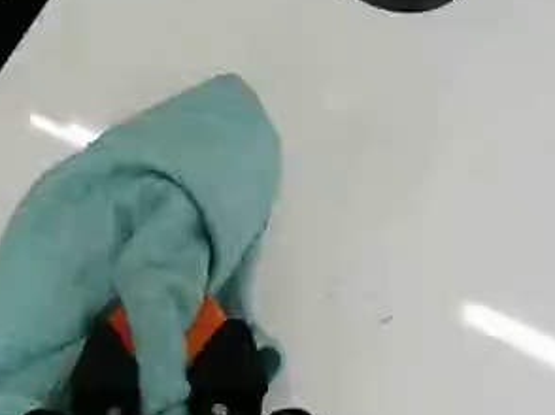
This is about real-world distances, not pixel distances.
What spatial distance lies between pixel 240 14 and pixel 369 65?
8.1 centimetres

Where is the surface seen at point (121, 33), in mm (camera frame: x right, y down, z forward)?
(-92, -104, 259)

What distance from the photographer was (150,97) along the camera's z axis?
0.248m

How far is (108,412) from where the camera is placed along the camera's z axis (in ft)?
0.371

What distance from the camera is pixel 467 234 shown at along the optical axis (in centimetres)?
25.8

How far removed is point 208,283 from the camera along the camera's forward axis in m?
0.172

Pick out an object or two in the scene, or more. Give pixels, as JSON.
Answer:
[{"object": "towel", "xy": [144, 227]}]

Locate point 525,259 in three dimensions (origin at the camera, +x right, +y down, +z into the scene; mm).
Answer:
(119, 27, 259)

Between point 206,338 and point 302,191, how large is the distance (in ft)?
0.398

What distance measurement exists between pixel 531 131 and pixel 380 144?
0.086 m

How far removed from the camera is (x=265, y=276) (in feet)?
0.734

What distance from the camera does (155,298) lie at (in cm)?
13.9

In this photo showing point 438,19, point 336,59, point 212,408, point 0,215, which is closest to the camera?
point 212,408

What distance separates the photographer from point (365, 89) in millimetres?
280

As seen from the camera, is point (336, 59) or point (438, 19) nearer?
point (336, 59)

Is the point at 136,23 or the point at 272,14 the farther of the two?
the point at 272,14

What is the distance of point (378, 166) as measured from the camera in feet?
0.859

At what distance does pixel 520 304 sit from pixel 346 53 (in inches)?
6.36
